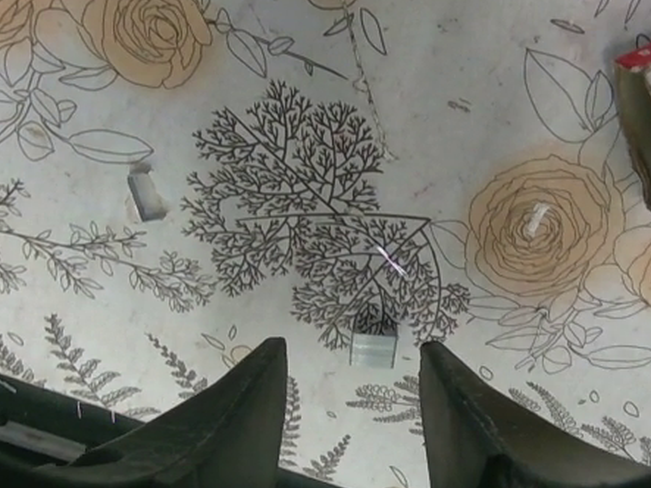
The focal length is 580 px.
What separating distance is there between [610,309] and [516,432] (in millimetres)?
88

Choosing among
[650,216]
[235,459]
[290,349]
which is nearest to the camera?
[235,459]

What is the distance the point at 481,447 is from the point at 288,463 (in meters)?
0.124

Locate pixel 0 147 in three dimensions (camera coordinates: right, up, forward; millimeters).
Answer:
(-81, 24, 149)

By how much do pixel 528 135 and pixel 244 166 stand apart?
2.74 inches

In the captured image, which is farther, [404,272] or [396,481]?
[396,481]

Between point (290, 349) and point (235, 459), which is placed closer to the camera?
point (235, 459)

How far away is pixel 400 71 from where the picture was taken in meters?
0.134

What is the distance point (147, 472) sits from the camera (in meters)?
0.066

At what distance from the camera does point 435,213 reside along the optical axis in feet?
0.484

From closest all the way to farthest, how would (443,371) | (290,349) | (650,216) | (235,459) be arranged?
(235,459)
(443,371)
(650,216)
(290,349)

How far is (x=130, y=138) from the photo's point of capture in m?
0.146

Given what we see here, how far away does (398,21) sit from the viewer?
0.130 meters

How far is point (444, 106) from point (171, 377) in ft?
0.366

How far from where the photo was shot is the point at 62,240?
15.9 cm

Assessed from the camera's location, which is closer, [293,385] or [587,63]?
[587,63]

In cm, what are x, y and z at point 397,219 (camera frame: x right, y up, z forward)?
(1.9, 0.6, 14.9)

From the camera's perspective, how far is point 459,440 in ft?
0.289

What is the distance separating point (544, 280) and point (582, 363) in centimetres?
3.2

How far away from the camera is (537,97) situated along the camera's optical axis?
0.134 m

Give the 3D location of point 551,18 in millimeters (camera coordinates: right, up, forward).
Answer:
(50, 49, 127)

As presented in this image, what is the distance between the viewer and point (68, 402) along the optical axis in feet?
0.607

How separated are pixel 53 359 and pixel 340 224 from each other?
0.322 ft
